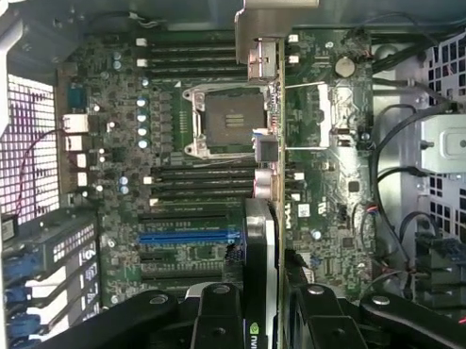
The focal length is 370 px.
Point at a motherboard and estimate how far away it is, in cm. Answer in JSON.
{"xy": [174, 144], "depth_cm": 37.6}
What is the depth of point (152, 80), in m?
0.373
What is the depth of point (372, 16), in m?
0.343
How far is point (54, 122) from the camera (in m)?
0.335
